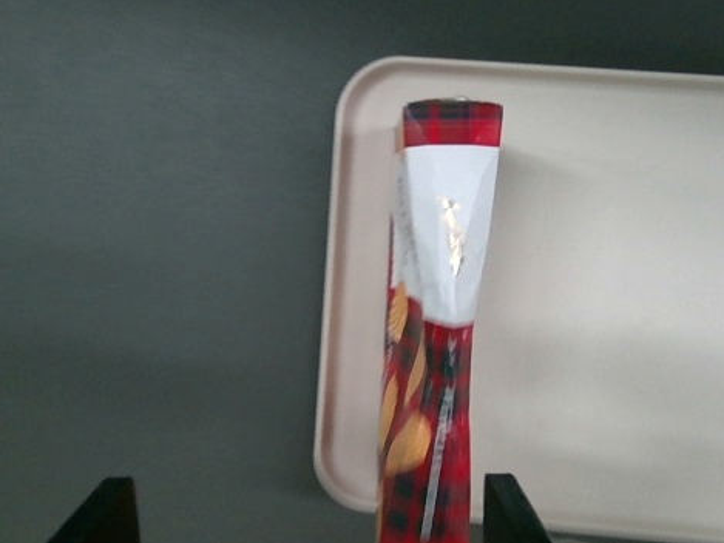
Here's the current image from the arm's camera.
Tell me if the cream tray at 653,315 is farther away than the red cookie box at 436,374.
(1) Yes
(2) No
1
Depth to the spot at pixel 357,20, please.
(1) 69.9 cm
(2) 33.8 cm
2
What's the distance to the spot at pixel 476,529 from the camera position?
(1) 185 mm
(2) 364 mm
2
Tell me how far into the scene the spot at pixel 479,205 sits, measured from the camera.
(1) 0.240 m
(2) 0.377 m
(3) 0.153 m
1
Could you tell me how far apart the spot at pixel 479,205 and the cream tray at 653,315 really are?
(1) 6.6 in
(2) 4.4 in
1
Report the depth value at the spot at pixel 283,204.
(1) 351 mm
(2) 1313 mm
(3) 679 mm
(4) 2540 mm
1
